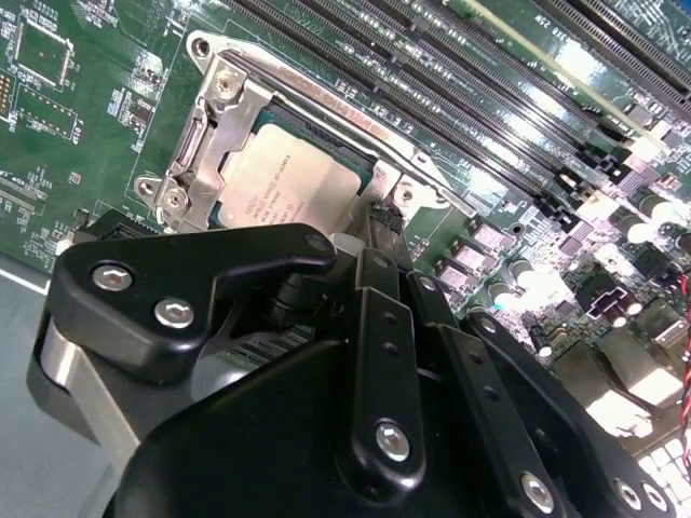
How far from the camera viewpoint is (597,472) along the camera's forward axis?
8.1 centimetres

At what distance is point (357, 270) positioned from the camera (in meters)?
0.114

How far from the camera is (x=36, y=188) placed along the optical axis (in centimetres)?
16.3

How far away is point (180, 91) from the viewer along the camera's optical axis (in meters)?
0.142

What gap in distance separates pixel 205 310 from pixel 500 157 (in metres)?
0.112

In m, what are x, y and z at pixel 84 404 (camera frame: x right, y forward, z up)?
(-0.043, 0.071, -0.025)

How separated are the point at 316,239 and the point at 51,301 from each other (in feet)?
0.209

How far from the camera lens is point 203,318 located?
0.241 feet

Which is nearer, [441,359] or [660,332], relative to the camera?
[441,359]

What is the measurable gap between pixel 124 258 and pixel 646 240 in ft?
0.538

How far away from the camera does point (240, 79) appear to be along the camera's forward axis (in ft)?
0.437

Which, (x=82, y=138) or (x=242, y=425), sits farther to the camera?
(x=82, y=138)

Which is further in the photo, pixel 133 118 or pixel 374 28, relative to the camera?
pixel 133 118

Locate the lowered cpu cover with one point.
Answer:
[205, 140]

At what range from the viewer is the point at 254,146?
0.142m

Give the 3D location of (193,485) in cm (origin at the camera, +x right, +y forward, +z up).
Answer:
(-1.8, 5.2, -2.8)

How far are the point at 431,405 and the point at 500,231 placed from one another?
0.090 meters

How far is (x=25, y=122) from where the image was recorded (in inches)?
5.92
